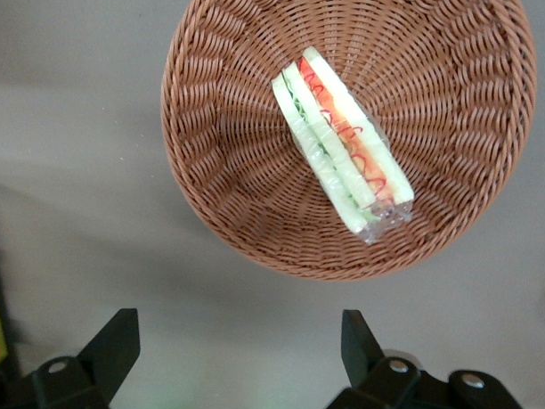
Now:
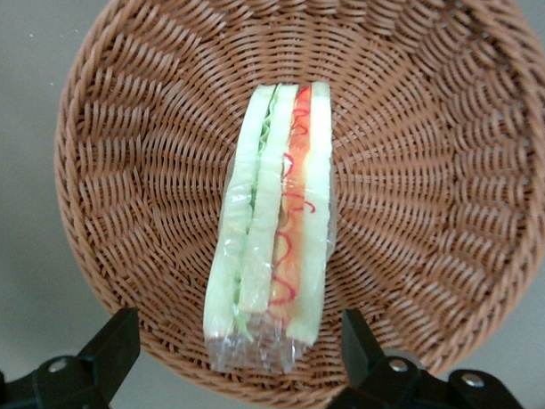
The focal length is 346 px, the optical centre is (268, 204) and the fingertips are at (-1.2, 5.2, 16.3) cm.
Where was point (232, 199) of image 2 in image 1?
[313, 158]
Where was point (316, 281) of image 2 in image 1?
[391, 165]
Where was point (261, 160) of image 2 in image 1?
[311, 125]
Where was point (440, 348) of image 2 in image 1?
[491, 175]
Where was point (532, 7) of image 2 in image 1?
out of view
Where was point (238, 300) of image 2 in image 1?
[357, 204]
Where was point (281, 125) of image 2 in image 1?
[305, 94]
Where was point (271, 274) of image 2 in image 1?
[364, 179]
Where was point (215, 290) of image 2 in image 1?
[342, 208]
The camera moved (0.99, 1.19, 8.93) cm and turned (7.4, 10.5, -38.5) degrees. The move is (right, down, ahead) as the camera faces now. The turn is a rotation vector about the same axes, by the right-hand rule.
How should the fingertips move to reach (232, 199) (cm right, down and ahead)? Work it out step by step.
Match in image 1: (313, 158)
Lens distortion: small
With the camera's turn undone = (313, 158) rotated by (-7.4, -10.5, 38.5) degrees = (258, 217)
Parallax in x = 258 - 232 = 26 px
Pixels from centre = 258 - 268 = -10 px
Depth = (focal length × move right - pixels from centre × move ahead) / parallax = (346 × 0.99 - (-10) × 8.93) / 26 = (342.54 - (-89.3)) / 26 = 431.84 / 26 = 16.6 cm
Right of the camera = (x - centre x) × depth / focal length = (232 - 268) × 16.6 / 346 = -1.7 cm
Down from the camera = (y - centre y) × depth / focal length = (199 - 204) × 16.6 / 346 = -0.2 cm
From the fingertips = (right, down, depth) - fingertips = (-1.7, -0.2, 16.6) - (-1.2, 5.2, 16.3) = (-0.5, -5.4, 0.3) cm
Is that point where the fingertips would close? no
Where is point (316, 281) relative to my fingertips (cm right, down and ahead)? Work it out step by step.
Match in image 1: (391, 165)
Lens distortion: small
With the camera's turn undone = (391, 165) rotated by (-7.4, -10.5, 38.5) degrees = (312, 269)
Parallax in y = 269 - 281 = -12 px
Pixels from centre = 269 - 204 = 65 px
Depth = (focal length × move down - pixels from centre × move ahead) / parallax = (346 × 1.19 - 65 × 8.93) / (-12) = (411.74 - 580.45) / (-12) = -168.71 / (-12) = 14.1 cm
Right of the camera = (x - centre x) × depth / focal length = (316 - 268) × 14.1 / 346 = 2.0 cm
Down from the camera = (y - centre y) × depth / focal length = (281 - 204) × 14.1 / 346 = 3.1 cm
From the fingertips = (right, down, depth) - fingertips = (2.0, 3.1, 14.1) - (-1.2, 5.2, 16.3) = (3.2, -2.1, -2.2) cm
Is that point where the fingertips would close? no
